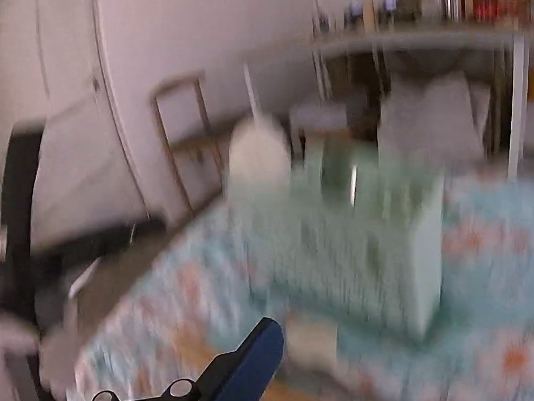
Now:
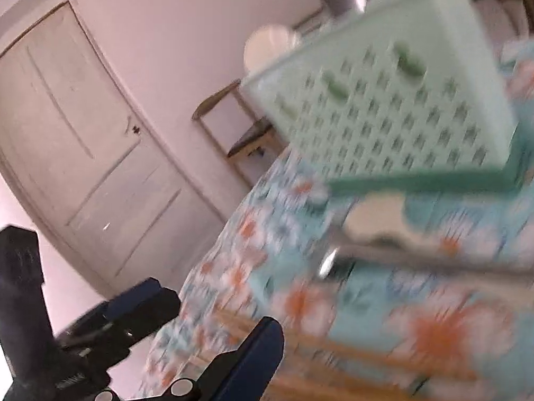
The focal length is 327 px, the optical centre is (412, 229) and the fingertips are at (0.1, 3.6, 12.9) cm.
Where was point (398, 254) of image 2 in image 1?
[327, 379]
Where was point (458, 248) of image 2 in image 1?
[372, 390]
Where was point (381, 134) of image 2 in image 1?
[334, 279]
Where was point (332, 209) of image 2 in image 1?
[271, 304]
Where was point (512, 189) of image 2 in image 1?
[422, 348]
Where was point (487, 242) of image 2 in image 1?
[394, 389]
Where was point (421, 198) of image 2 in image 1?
[349, 330]
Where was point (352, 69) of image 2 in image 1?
[327, 233]
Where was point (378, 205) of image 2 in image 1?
[316, 334]
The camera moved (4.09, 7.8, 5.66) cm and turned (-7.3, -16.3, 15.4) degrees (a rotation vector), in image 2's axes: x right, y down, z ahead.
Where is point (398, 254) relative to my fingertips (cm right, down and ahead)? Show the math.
Match in image 1: (327, 379)
Lens distortion: too large to triangulate
Estimated depth ~ 19.3 cm
Right of the camera = (x - centre x) * depth / focal length = (398 - 412) * 19.3 / 327 = -0.8 cm
Down from the camera = (y - centre y) * depth / focal length = (254 - 229) * 19.3 / 327 = 1.5 cm
From the fingertips = (right, down, depth) - fingertips = (-0.8, 1.5, 19.3) - (0.1, 3.6, 12.9) = (-0.9, -2.1, 6.4) cm
Is that point where the fingertips would close? no
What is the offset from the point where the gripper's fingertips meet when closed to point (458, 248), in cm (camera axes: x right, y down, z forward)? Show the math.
Match in image 1: (372, 390)
Lens distortion: too large to triangulate
Estimated depth ~ 18.7 cm
Right of the camera = (x - centre x) * depth / focal length = (458 - 412) * 18.7 / 327 = 2.6 cm
Down from the camera = (y - centre y) * depth / focal length = (248 - 229) * 18.7 / 327 = 1.1 cm
From the fingertips = (right, down, depth) - fingertips = (2.6, 1.1, 18.7) - (0.1, 3.6, 12.9) = (2.5, -2.5, 5.8) cm
Is that point where the fingertips would close? no
